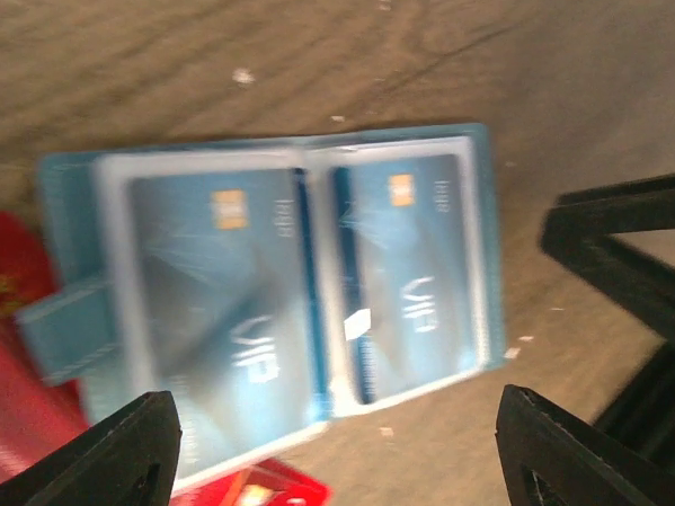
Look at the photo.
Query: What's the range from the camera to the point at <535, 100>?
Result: about 19.6 centimetres
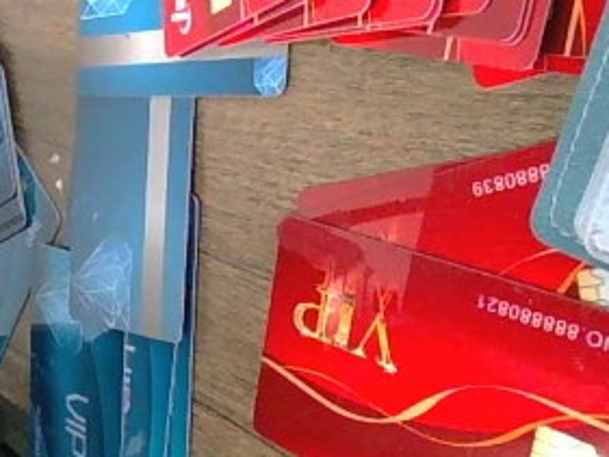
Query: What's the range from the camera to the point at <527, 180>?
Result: about 15.5 centimetres
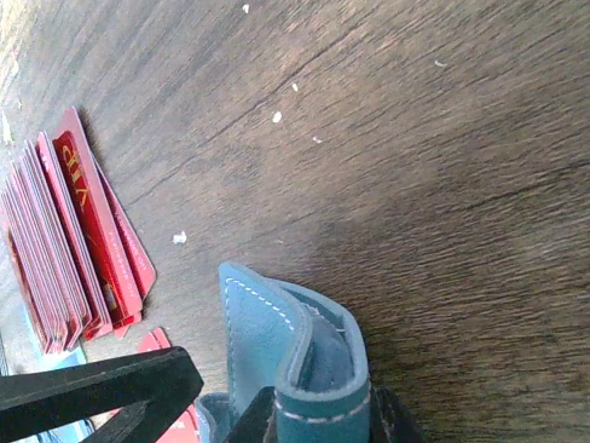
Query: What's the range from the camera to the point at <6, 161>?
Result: about 27.5 centimetres
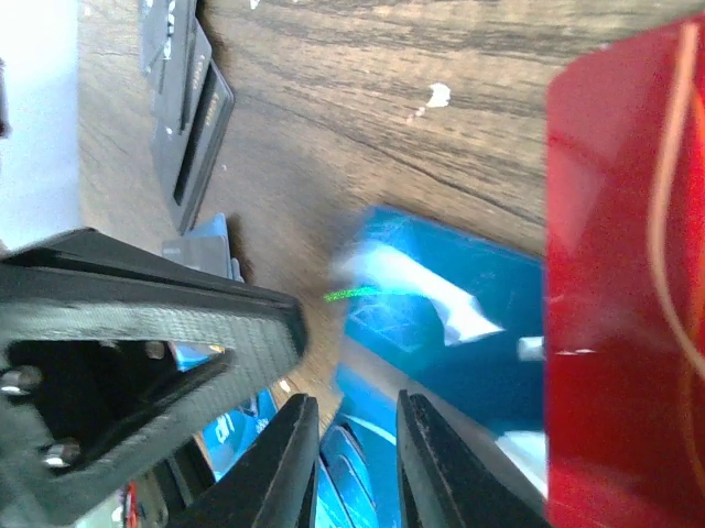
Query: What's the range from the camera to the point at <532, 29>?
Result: about 7.7 centimetres
